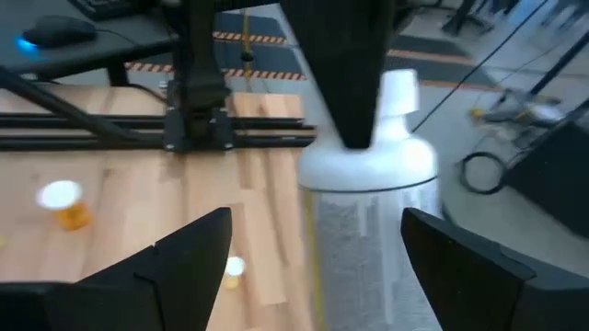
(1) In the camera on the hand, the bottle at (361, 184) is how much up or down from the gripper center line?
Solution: 9 mm up
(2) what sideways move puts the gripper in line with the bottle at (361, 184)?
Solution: 16 mm right
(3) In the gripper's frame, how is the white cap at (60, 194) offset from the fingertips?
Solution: 317 mm left, 115 mm down, 259 mm forward
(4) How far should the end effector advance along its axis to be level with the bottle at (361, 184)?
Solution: 10 mm
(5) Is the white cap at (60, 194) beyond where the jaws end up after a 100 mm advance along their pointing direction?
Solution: yes
